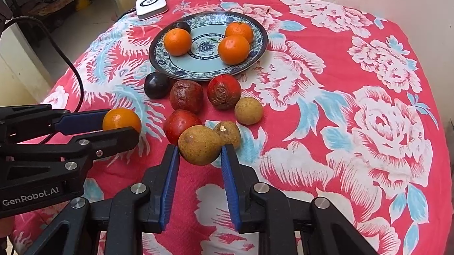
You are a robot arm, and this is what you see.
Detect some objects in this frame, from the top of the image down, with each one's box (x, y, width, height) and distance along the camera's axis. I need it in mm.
- patterned plate: [149, 11, 119, 70]; 233 mm
- black round fruit: [144, 72, 28, 27]; 199 mm
- red fruit: [207, 74, 34, 36]; 168 mm
- red fruit: [170, 80, 34, 33]; 174 mm
- red fruit: [163, 109, 39, 36]; 156 mm

